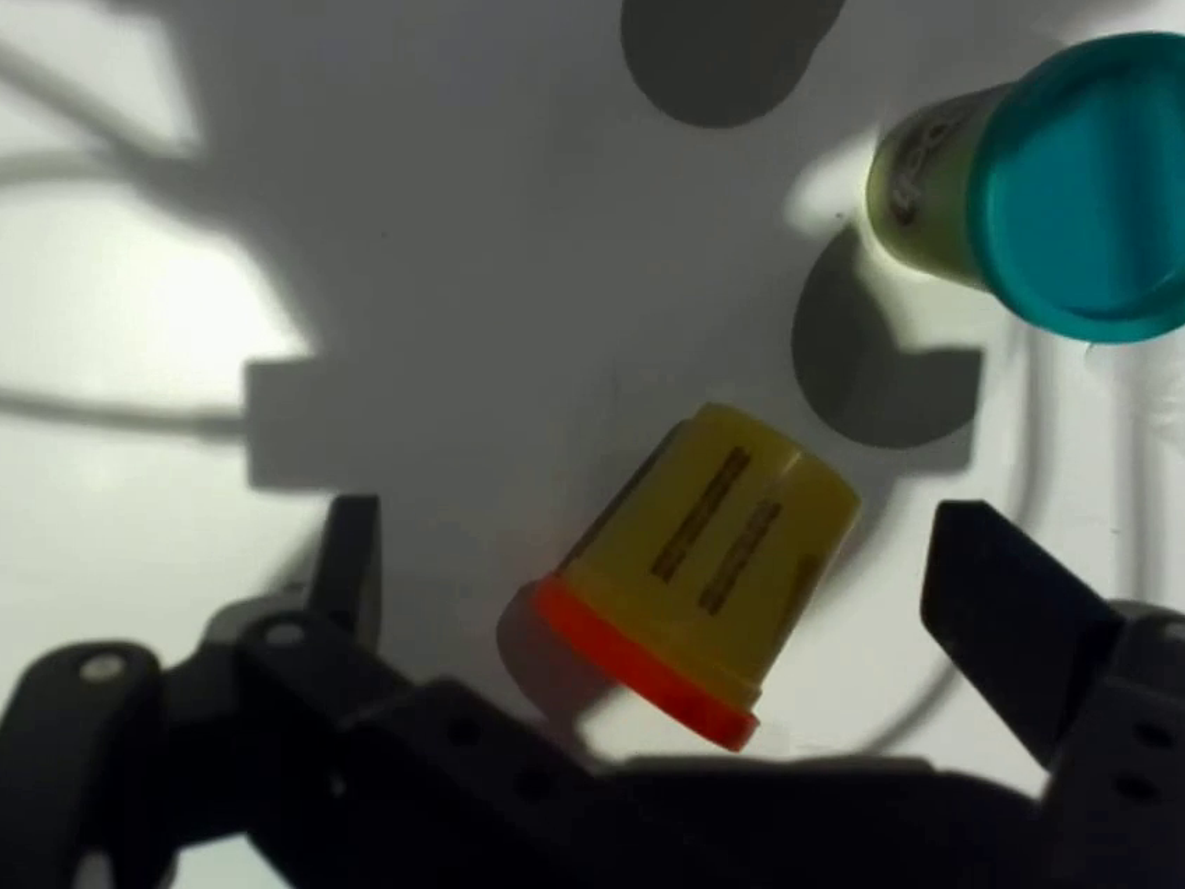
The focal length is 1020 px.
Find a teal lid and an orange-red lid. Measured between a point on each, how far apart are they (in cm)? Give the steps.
Teal lid: pixel (1127, 153), depth ≈ 17.2 cm
Orange-red lid: pixel (600, 642), depth ≈ 18.2 cm
Difference in the image plane ≈ 12.1 cm
Depth difference = 18.2 - 17.2 = 1.0 cm
Distance = √(difference in the image plane² + depth difference²) = √(12.1² + 1.0²) = 12.1 cm
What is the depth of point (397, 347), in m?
0.221
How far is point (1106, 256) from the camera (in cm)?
17.6
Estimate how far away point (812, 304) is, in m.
0.228
